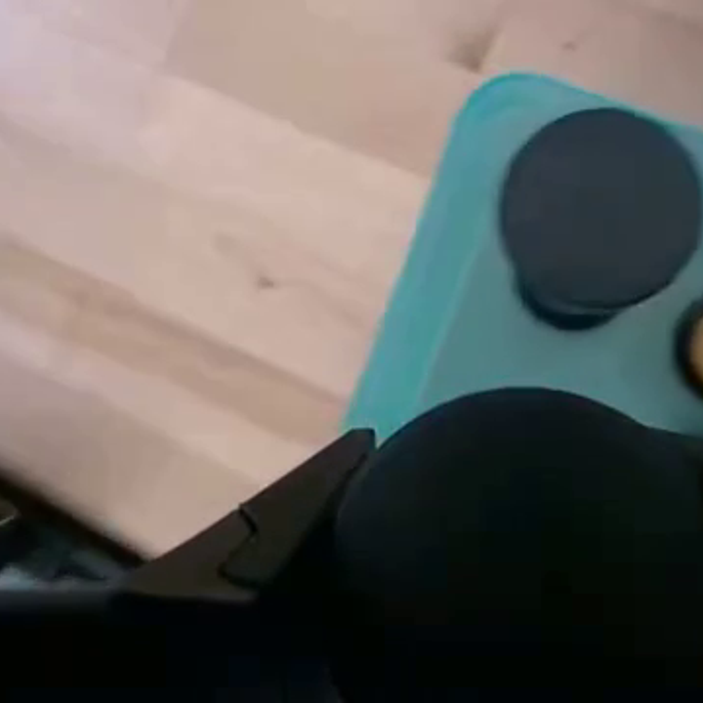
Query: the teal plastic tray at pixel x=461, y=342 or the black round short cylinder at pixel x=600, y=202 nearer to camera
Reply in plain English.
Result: Between the black round short cylinder at pixel x=600, y=202 and the teal plastic tray at pixel x=461, y=342, the nearer to the camera turns out to be the black round short cylinder.
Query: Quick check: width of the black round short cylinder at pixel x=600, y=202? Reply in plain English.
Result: The black round short cylinder at pixel x=600, y=202 is roughly 4.6 centimeters across.
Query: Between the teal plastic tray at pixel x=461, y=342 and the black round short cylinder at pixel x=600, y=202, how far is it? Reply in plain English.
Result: In the real scene, the black round short cylinder at pixel x=600, y=202 and the teal plastic tray at pixel x=461, y=342 are separated by 11.4 centimeters, point to point.
